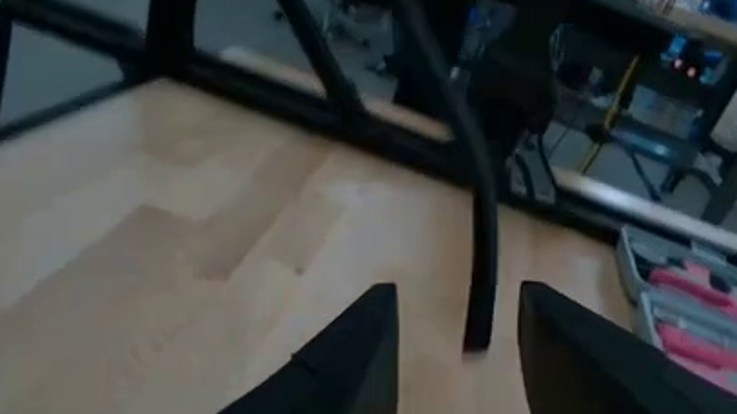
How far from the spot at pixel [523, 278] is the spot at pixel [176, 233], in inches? 11.1
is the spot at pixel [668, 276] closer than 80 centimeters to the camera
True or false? True
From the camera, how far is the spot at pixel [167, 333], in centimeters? 33.3
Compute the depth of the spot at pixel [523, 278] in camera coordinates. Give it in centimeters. 49.9
